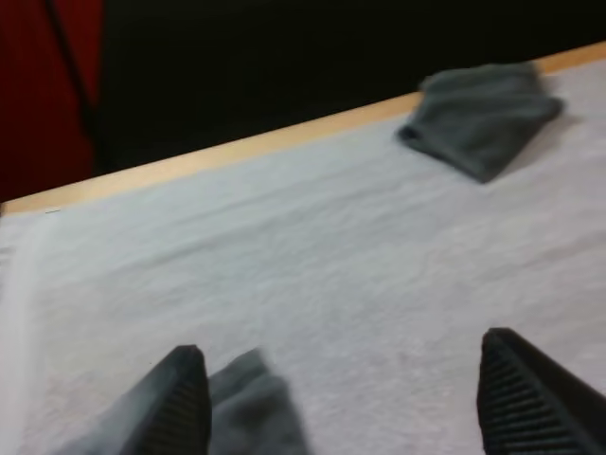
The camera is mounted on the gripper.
estimated 3D distance, point (383, 27) to point (236, 422)	60 cm
nearer to lens (point (236, 422) / point (559, 186))	point (236, 422)
point (518, 184) ↔ point (416, 366) distance	18 cm
